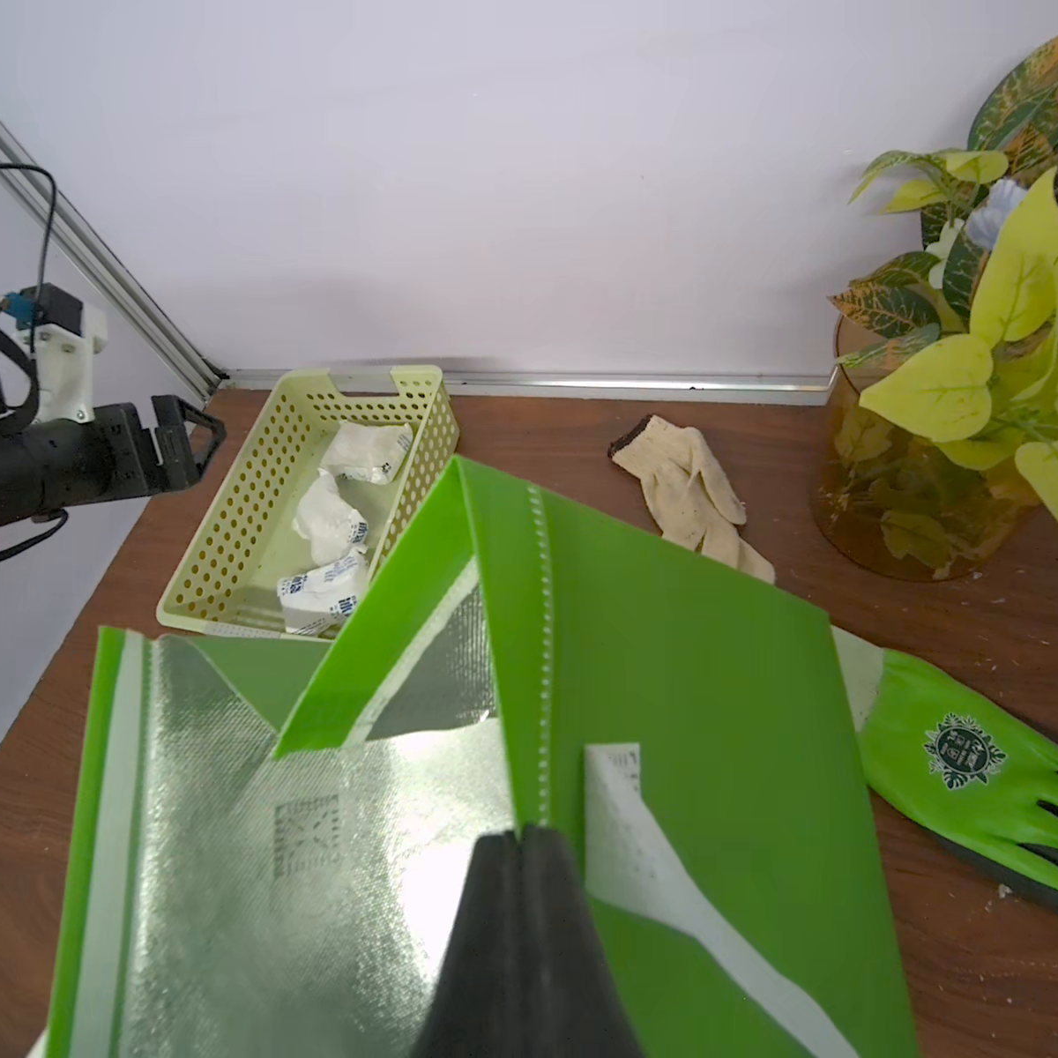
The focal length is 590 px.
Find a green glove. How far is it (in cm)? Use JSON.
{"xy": [1017, 799], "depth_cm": 36.4}
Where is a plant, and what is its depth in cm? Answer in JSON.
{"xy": [1017, 380], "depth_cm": 27.2}
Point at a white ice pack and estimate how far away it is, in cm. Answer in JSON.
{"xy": [364, 453], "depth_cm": 67.0}
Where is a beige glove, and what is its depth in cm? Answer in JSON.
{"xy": [693, 504], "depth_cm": 52.4}
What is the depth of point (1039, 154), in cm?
34.1
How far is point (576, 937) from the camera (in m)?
0.069
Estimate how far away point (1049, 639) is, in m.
0.419
